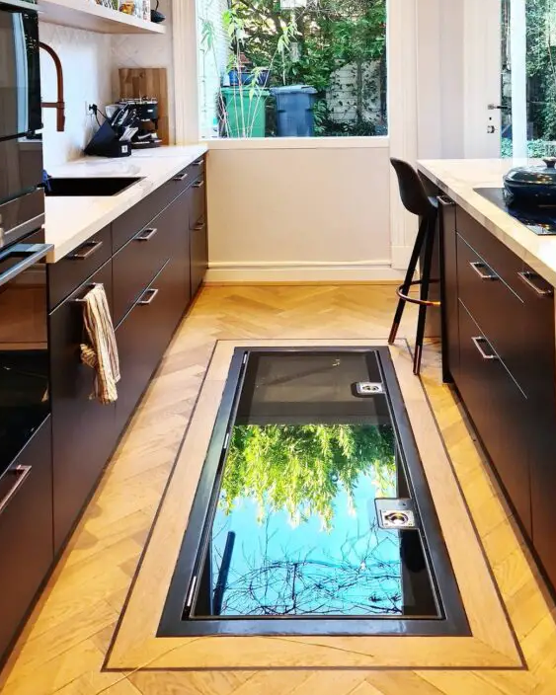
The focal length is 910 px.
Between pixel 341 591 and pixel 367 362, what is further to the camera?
pixel 367 362

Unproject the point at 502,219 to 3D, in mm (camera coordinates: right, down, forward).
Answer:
(611, -349, 2468)

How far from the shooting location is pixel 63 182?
12.3 ft

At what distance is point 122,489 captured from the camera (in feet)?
9.39

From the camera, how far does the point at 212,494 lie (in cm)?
280

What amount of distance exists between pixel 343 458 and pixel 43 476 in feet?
4.05

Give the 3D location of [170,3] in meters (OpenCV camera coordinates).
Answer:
(-0.66, -2.12, 5.56)

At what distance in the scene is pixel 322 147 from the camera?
227 inches

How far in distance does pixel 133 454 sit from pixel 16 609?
1.22 metres

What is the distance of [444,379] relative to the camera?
3800mm

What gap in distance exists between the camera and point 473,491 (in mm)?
2794

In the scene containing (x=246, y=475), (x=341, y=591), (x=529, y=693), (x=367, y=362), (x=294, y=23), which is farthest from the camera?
(x=294, y=23)

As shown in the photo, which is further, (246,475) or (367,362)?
(367,362)

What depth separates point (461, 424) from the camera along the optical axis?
132 inches

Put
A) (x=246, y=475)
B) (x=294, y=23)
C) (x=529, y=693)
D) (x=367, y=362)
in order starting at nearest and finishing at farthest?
(x=529, y=693) < (x=246, y=475) < (x=367, y=362) < (x=294, y=23)

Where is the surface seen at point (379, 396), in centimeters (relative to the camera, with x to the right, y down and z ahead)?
(42, 20, 372)

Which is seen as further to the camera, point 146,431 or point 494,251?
point 146,431

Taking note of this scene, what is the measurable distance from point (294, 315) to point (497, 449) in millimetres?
2547

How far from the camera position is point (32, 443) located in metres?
2.02

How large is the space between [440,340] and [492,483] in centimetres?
122

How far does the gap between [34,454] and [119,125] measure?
317 cm

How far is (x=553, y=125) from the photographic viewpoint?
5735 millimetres

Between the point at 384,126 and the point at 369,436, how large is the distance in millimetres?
3074
